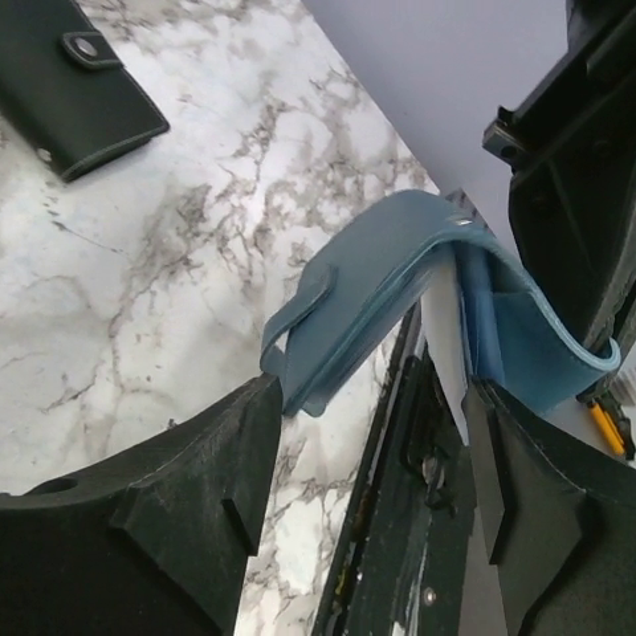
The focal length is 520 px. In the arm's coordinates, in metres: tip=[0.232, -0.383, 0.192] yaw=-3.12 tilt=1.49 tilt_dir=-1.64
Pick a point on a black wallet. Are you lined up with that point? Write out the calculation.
Black wallet: at (40, 60)
Going straight down, the gripper lands at: (98, 493)
Gap right in the picture ≈ -0.104 m
Gap up in the picture ≈ 0.190 m
Picture right, in the arm's axes = (cos(yaw), sin(yaw)) = (cos(-3.12), sin(-3.12)) = (-1.000, -0.022)
Picture up, in the arm's axes = (-sin(yaw), cos(yaw)) = (0.022, -1.000)
Move = gap right × picture right + gap up × picture up = -0.104 × (-1.000, -0.022) + 0.190 × (0.022, -1.000) = (0.108, -0.188) m
Target = tip + move = (0.232, -0.383) + (0.108, -0.188) = (0.340, -0.571) m
Length of the move = √(0.108² + (-0.188)²) = 0.217 m
Lined up (within 0.02 m)? 0.217 ≥ 0.02, so no
